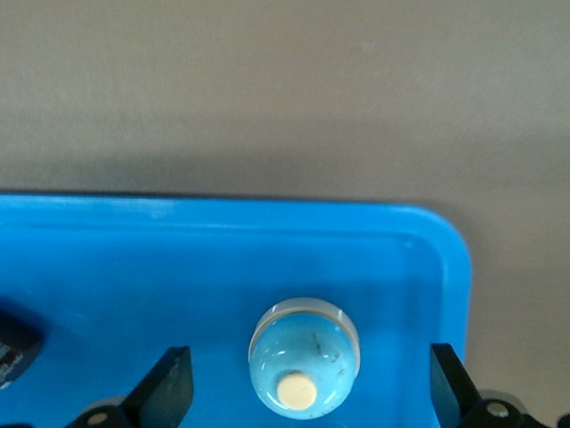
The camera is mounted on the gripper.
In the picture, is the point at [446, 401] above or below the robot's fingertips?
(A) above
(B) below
B
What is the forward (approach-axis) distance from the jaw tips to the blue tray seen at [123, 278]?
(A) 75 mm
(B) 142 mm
A
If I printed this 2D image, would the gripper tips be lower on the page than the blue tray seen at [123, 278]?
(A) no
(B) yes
B
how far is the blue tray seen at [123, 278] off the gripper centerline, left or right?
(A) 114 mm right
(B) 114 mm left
B
